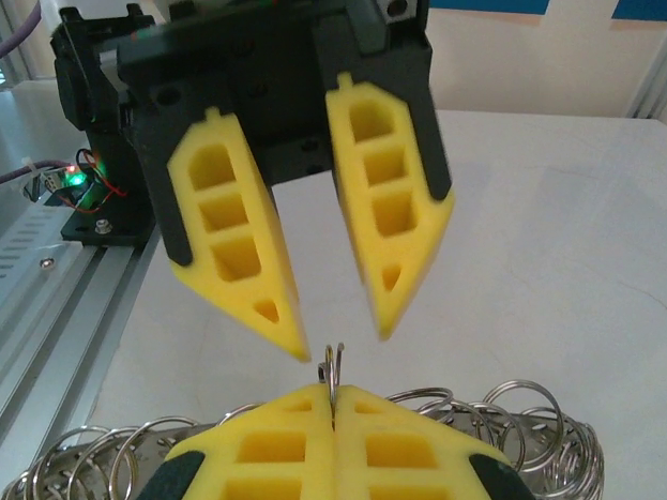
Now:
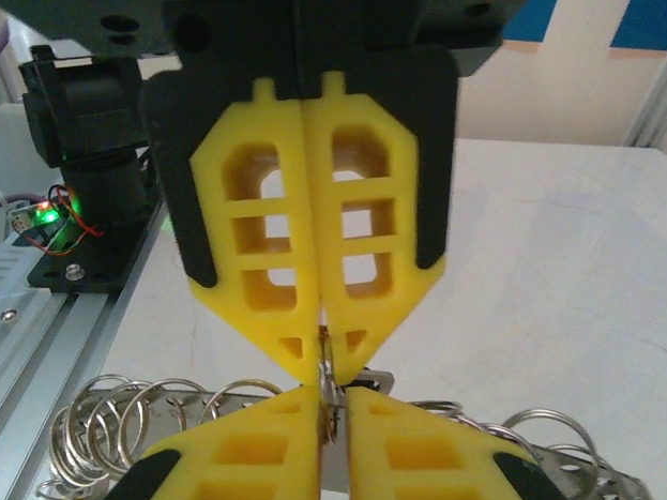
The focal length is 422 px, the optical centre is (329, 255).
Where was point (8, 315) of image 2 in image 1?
[46, 262]
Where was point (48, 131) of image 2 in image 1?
[78, 94]
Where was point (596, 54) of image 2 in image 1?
[598, 25]
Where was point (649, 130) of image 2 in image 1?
[650, 101]
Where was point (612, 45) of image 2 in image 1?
[614, 16]
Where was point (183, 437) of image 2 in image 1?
on the gripper
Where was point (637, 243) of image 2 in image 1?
[631, 204]
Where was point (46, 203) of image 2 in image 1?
[73, 167]
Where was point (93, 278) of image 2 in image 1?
[120, 232]
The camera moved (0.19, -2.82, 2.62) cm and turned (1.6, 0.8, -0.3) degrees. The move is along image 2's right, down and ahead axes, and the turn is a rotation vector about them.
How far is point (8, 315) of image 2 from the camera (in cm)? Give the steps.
In image 1: (46, 262)
Lens distortion: small
Corrected for the turn = (46, 262) rotated by (-1.6, -0.8, 0.3) degrees = (37, 272)
Shift in y = 272 - 315 = -43 px
Pixels from centre = 272 - 255 = 17 px
Depth = (focal length * move down - pixels from centre * move ahead) / shift = (422 * (-2.82) - 17 * 2.62) / (-43) = (-1190.04 - 44.54) / (-43) = -1234.58 / (-43) = 28.7 cm
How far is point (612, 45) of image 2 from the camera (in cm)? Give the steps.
In image 1: (614, 16)
Lens distortion: small
Corrected for the turn = (614, 16) rotated by (-1.6, -0.8, 0.3) degrees = (602, 35)
Shift in x = 602 - 612 = -10 px
Pixels from centre = 602 - 329 = 273 px
Depth = (focal length * move right - pixels from centre * move ahead) / shift = (422 * 0.19 - 273 * 2.62) / (-10) = (80.18 - 715.26) / (-10) = -635.08 / (-10) = 63.5 cm
